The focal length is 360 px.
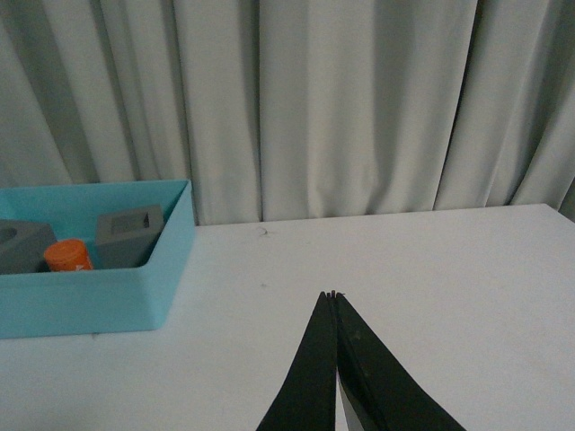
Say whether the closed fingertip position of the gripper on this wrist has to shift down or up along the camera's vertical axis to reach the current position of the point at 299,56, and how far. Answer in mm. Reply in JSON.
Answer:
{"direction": "up", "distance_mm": 257}

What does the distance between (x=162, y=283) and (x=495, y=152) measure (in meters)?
0.584

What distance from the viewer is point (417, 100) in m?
0.560

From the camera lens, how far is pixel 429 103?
1.853 feet

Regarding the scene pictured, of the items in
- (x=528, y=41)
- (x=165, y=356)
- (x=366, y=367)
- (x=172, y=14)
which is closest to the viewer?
(x=366, y=367)

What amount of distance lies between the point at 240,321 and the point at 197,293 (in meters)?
0.087

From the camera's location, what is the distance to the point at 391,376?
0.067 m

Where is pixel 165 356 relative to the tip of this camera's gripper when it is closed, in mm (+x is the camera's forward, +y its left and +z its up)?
(317, 151, -138)

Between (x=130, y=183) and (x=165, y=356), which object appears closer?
(x=165, y=356)

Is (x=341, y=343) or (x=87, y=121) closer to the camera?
(x=341, y=343)

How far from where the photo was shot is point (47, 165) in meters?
0.572

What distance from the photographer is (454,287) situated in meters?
0.506

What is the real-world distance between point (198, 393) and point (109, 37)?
0.472m

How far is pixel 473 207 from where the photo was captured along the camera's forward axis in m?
0.692

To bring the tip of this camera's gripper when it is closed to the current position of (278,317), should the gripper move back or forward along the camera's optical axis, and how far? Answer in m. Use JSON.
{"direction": "forward", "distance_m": 0.366}

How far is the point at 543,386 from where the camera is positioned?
37.2cm

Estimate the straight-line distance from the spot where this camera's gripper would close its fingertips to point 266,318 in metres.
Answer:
0.382

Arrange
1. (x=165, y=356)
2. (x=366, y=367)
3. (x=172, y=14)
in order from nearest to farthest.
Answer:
(x=366, y=367) < (x=165, y=356) < (x=172, y=14)

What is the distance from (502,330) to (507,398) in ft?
0.316

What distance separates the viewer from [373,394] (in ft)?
0.210

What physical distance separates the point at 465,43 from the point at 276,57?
0.275 metres

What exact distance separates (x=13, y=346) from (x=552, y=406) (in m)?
0.609

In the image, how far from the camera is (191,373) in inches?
15.69

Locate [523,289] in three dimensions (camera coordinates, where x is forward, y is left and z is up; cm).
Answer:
(49.7, -33.0, -9.8)

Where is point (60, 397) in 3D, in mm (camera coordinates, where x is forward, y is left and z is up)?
(377, 242, -189)

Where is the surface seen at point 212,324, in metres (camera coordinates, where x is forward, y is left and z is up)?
(0.459, 0.097, -0.135)
